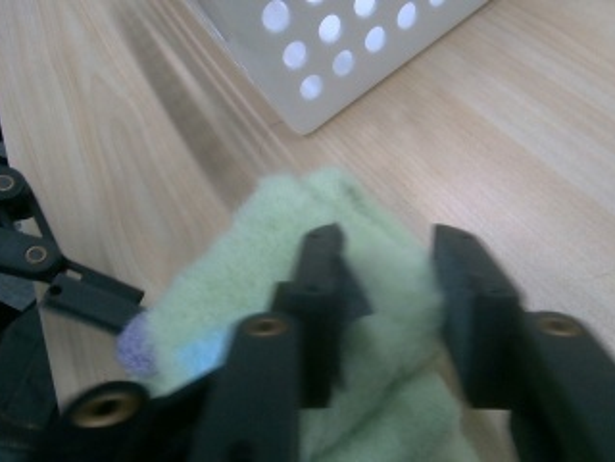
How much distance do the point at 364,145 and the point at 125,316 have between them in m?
0.102

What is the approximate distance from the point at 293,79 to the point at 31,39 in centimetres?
26.9

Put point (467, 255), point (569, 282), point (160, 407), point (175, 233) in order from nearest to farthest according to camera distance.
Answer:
1. point (160, 407)
2. point (467, 255)
3. point (569, 282)
4. point (175, 233)

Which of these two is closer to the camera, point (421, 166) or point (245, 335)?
point (245, 335)

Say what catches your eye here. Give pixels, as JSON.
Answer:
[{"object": "cloth", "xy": [220, 280]}]

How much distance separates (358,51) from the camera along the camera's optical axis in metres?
0.152

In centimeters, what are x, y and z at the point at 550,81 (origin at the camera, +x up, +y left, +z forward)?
(5.4, -8.8, 14.3)

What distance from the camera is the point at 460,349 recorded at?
0.246 ft

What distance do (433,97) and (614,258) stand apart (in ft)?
0.284

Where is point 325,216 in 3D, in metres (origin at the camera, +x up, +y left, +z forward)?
(0.004, -0.005, 0.109)

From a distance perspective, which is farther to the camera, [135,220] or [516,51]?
[135,220]

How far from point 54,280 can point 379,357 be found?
9.5 cm

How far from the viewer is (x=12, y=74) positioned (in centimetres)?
30.4

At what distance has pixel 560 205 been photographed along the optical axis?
0.406 ft

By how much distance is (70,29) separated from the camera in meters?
0.302

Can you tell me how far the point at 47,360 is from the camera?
0.920 ft

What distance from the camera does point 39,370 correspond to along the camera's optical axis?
0.915 feet

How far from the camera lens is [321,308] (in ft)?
0.234
